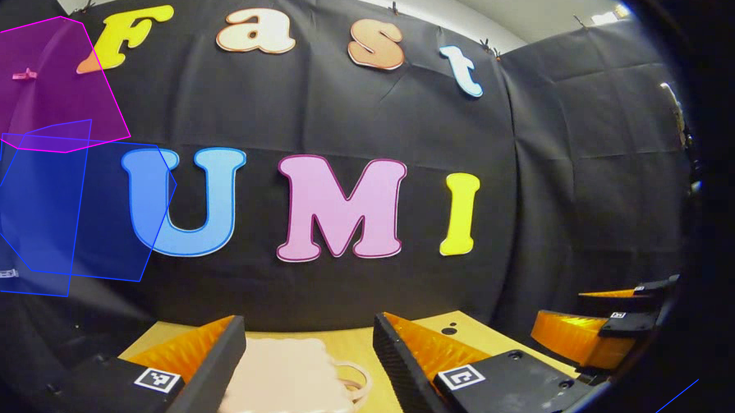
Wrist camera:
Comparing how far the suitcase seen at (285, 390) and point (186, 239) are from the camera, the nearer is the suitcase seen at (285, 390).
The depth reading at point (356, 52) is 707 mm.
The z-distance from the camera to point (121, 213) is 456 mm.
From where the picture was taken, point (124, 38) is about 340 mm away.
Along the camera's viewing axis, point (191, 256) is 556 mm out.
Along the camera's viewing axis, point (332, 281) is 719 mm out.
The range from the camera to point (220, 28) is 511 mm.
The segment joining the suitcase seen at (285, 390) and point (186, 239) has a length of 462 mm.
